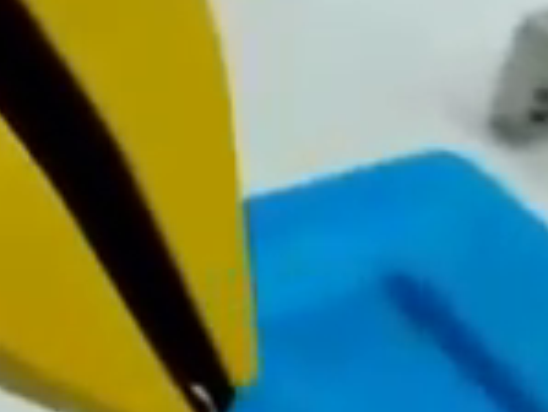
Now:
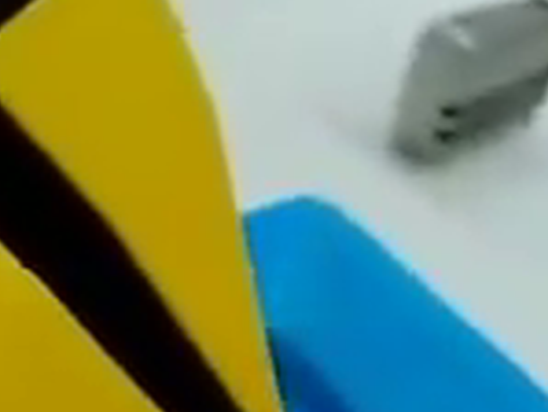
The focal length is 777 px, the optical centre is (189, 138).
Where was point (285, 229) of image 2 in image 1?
[416, 177]
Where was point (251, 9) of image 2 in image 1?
out of view
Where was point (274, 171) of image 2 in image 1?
[388, 139]
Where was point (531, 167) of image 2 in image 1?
out of view
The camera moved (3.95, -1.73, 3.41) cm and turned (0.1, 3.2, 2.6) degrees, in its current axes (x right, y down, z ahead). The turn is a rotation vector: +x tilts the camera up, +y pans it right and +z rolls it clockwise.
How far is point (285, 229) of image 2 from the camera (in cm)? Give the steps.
Match in image 1: (416, 177)
Lens distortion: too large to triangulate
Estimated depth ~ 23.0 cm
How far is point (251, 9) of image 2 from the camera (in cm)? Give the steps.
Match in image 1: out of view, so can't triangulate
Estimated depth ~ 49.4 cm
